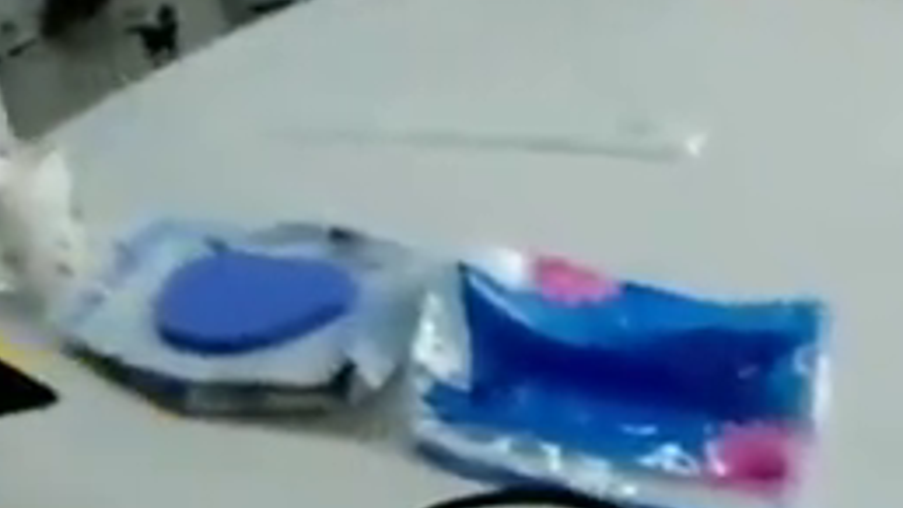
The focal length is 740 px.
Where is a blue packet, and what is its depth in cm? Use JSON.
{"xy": [673, 404], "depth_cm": 24.0}
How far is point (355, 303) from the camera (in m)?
0.313
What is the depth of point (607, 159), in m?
0.428
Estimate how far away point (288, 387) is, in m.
0.260
